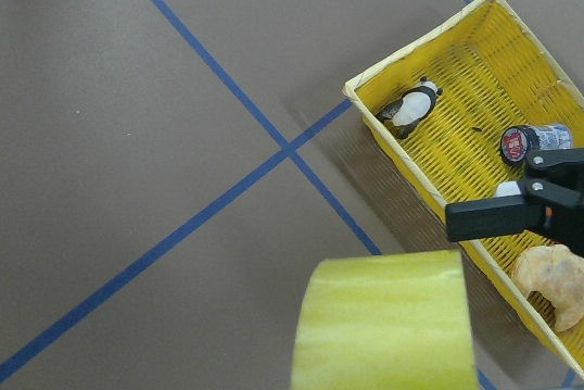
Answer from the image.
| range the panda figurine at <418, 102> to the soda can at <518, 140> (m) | 0.144 |
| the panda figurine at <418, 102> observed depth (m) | 0.546 |
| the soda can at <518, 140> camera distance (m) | 0.602 |
